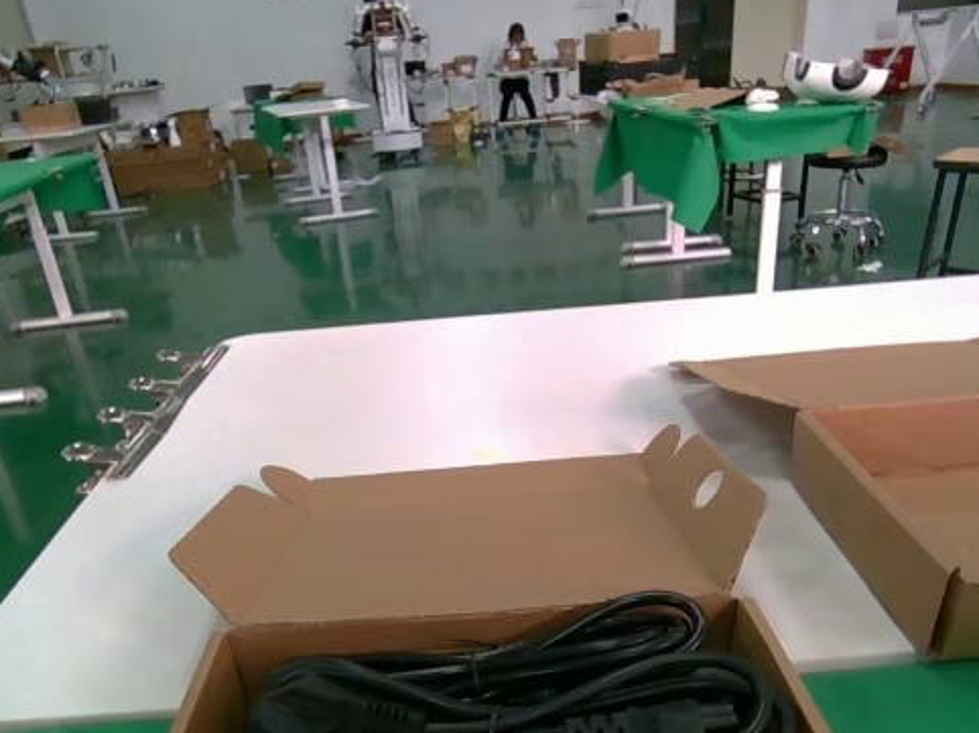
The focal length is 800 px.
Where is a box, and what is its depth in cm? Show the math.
Pixel: (614, 45)
Endpoints: (585, 49), (658, 44)
Size in the image = sqrt((658 - 585)^2 + (49 - 44)^2) = 73 px
Physical size: about 41.2 cm
Distance = focal length * physical size / size in the image = 800 * 41.2 / 73 = 451.5 cm
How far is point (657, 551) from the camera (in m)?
0.414
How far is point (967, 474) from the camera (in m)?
0.488
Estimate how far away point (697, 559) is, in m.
0.401
